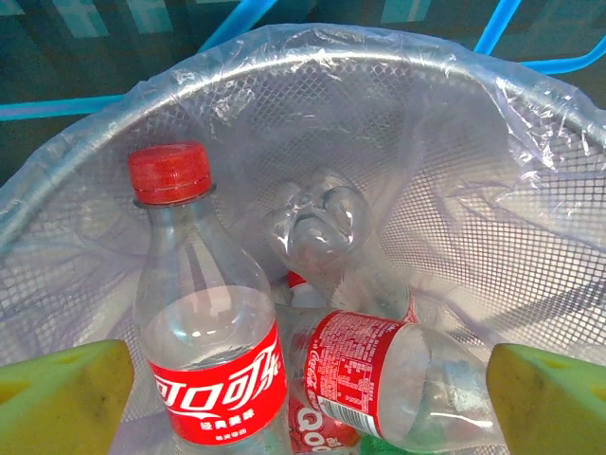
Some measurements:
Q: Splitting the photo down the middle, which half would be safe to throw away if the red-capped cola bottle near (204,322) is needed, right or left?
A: right
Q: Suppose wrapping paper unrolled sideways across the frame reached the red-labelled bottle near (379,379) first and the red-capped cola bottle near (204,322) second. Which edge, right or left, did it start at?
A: right
